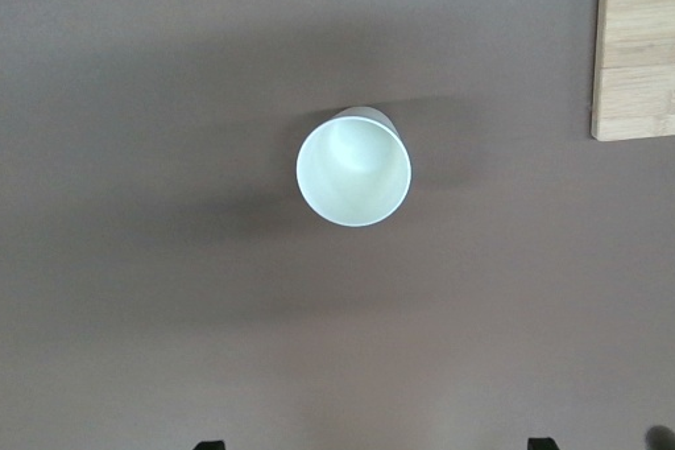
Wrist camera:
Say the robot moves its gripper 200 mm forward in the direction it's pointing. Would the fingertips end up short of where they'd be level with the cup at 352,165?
Yes

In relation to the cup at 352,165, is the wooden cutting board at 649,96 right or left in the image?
right

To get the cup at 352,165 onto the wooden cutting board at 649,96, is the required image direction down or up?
up

